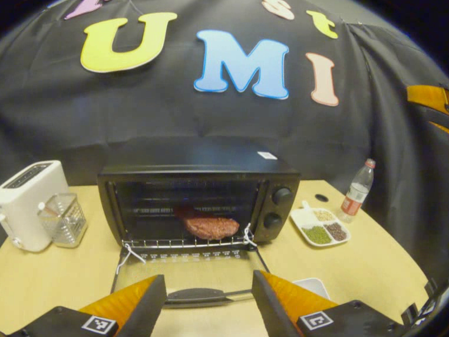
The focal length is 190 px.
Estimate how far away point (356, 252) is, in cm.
35.1
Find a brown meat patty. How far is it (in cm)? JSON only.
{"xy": [209, 226], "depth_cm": 33.6}
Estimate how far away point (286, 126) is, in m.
0.636
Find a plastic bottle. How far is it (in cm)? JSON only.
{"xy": [360, 185], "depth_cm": 38.8}
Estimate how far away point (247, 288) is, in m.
0.300
